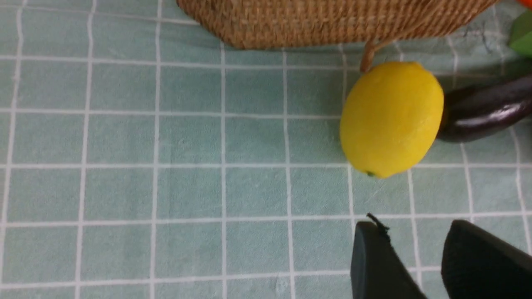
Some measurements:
Jaw opening for the yellow lemon? Answer in a sentence.
Answer:
The yellow lemon has a width of 6.2 centimetres.
What's the depth to the basket? Answer in a sentence.
Answer:
From where the picture was taken, the basket is about 25.7 centimetres away.
Compute the norm of the vector from the basket near <255, 24> to the yellow lemon near <390, 121>. Answer in a sentence.
Answer:
From the basket near <255, 24> to the yellow lemon near <390, 121> it is 11.1 centimetres.
